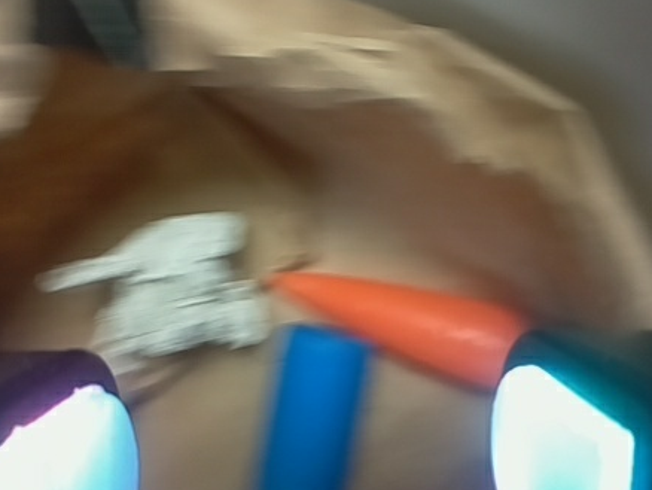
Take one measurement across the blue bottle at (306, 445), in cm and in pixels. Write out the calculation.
Real size: about 3.2 cm
Opposite edges: (265, 437), (353, 454)
Size in the image = sqrt((353 - 265)^2 + (454 - 437)^2) = 90 px
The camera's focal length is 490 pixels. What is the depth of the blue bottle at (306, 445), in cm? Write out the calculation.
Depth = focal length * real size / size in the image = 490 * 3.2 / 90 = 17.4 cm
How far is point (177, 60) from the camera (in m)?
0.131
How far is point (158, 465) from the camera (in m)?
0.197
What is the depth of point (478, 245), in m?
0.186
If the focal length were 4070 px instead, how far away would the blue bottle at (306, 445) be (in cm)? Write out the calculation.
Depth = focal length * real size / size in the image = 4070 * 3.2 / 90 = 144.7 cm
